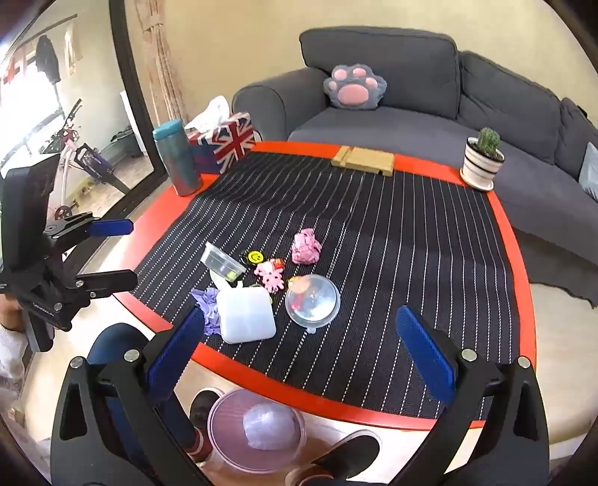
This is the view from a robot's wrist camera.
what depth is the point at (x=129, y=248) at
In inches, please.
~13.9in.
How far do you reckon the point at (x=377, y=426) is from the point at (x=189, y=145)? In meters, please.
~0.530m.
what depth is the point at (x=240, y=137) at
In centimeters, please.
~51.1cm.
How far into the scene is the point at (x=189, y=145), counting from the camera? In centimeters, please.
~39.8cm.
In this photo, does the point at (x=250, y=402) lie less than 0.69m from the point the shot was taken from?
Yep.
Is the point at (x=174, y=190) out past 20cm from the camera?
Yep.
